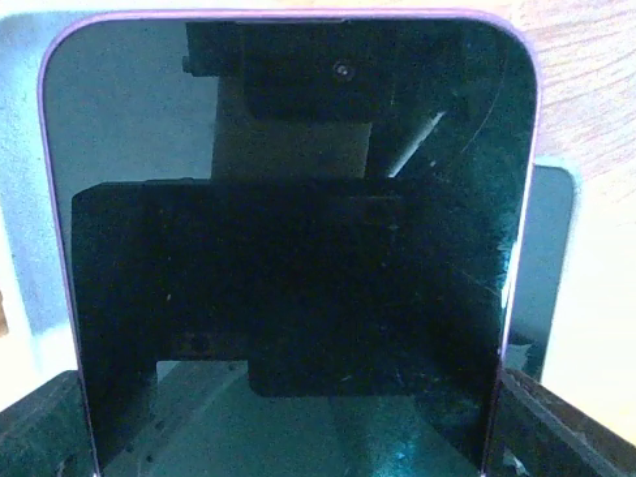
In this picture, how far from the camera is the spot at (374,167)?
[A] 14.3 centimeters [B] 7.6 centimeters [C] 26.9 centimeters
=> B
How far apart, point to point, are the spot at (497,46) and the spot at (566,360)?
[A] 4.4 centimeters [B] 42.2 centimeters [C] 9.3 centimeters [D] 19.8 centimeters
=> D
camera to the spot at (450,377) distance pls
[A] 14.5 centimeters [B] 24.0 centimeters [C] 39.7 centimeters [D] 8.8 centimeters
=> D
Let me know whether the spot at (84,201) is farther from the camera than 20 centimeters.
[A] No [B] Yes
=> A
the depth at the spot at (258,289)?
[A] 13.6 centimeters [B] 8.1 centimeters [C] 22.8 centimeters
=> B
